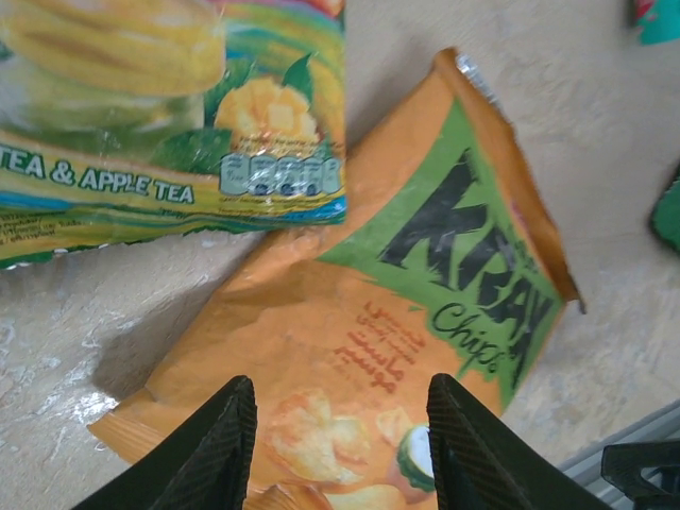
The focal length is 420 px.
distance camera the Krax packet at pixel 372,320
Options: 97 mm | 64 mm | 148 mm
148 mm
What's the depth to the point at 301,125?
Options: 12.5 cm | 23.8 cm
12.5 cm
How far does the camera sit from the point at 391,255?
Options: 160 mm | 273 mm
160 mm
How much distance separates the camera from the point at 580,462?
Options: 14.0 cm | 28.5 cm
28.5 cm
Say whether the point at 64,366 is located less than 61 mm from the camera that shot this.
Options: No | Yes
No
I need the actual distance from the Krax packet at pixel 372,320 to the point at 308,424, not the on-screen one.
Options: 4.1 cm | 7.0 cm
4.1 cm
